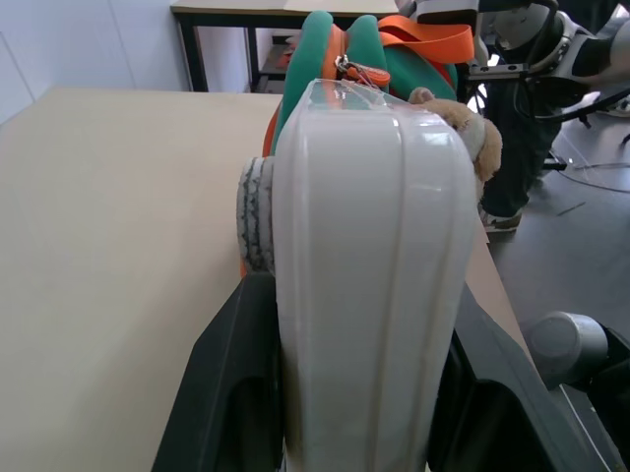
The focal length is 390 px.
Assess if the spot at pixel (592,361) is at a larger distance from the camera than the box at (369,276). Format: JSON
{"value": true}

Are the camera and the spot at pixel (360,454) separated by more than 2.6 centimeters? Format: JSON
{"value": true}

